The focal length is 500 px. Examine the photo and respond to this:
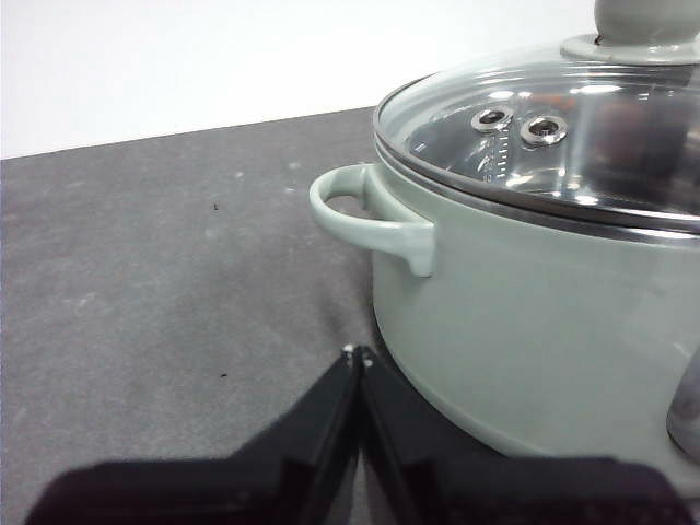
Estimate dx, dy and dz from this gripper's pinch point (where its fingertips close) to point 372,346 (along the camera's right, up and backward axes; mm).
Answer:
(9, -26, -187)

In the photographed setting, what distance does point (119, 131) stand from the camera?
707mm

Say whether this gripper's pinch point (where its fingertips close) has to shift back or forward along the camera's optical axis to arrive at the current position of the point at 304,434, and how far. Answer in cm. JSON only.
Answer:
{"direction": "back", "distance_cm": 4.7}

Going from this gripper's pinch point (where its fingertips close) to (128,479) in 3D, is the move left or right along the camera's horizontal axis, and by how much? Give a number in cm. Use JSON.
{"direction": "left", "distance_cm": 2.5}

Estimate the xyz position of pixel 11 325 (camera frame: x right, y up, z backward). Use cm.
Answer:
(-25.3, -4.5, -36.3)

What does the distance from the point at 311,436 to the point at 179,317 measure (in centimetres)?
29.9

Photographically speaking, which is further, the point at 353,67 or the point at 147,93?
the point at 353,67

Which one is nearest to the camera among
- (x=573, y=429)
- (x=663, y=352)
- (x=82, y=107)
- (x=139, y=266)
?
(x=663, y=352)

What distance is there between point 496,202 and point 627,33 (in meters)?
0.107

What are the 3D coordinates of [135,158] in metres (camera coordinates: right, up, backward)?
(-0.291, 0.137, -0.650)

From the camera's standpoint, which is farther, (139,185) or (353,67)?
(353,67)

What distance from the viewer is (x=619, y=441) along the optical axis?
0.612ft

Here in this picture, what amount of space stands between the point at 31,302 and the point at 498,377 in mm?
360

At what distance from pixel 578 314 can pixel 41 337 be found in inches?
13.75

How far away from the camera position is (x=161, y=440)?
10.63 inches

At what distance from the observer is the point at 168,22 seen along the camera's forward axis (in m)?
0.658

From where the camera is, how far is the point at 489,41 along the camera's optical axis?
0.793 m

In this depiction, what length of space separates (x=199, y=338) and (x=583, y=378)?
24.7cm

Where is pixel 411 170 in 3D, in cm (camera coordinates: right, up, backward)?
(2.2, 3.9, -20.5)

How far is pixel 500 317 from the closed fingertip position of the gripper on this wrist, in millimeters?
79

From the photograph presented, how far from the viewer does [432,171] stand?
0.193 metres

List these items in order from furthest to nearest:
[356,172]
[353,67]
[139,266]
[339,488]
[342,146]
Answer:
1. [353,67]
2. [342,146]
3. [139,266]
4. [356,172]
5. [339,488]

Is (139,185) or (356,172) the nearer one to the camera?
(356,172)

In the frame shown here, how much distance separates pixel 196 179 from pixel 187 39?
234mm

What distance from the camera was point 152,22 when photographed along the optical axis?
2.141ft

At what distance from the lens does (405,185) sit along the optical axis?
20.9 centimetres

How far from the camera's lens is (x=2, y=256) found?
45.1cm
